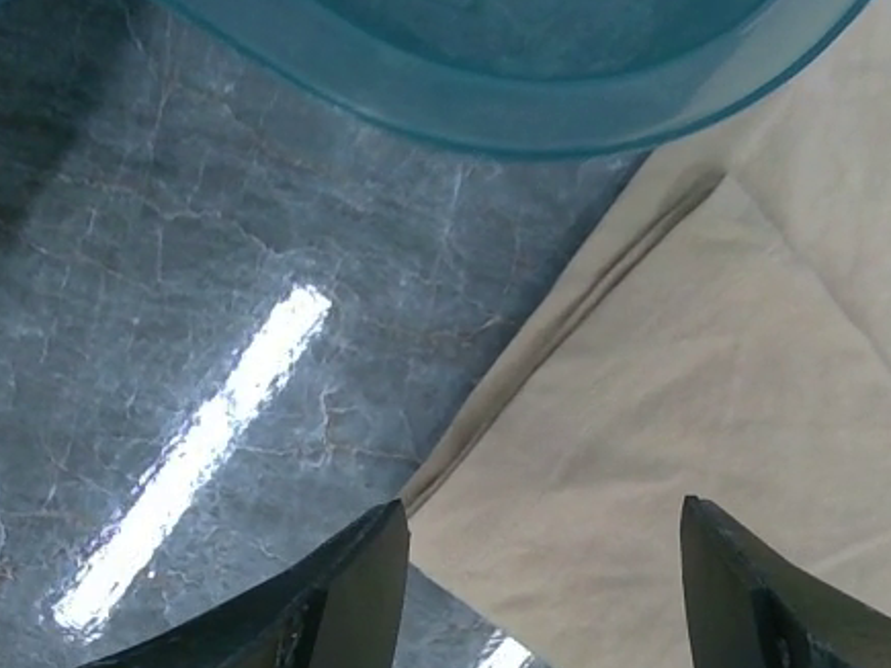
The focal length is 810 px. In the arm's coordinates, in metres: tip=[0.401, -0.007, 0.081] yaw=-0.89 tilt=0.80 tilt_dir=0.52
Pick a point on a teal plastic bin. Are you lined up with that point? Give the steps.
Teal plastic bin: at (508, 42)
Going straight down, the gripper lands at: (502, 467)
Offset right in the picture ≈ 0.003 m
Offset up in the picture ≈ 0.111 m
Picture right, in the arm's axes = (cos(yaw), sin(yaw)) = (cos(-0.89), sin(-0.89)) = (0.629, -0.777)
Picture up, in the arm's axes = (-sin(yaw), cos(yaw)) = (0.777, 0.629)
Move = offset right × picture right + offset up × picture up = 0.003 × (0.629, -0.777) + 0.111 × (0.777, 0.629) = (0.088, 0.067) m
Target = tip + move = (0.401, -0.007) + (0.088, 0.067) = (0.489, 0.060) m
Distance to move = √(0.088² + 0.067²) = 0.111 m
Lined up (within 0.02 m)? 0.111 ≥ 0.02, so no
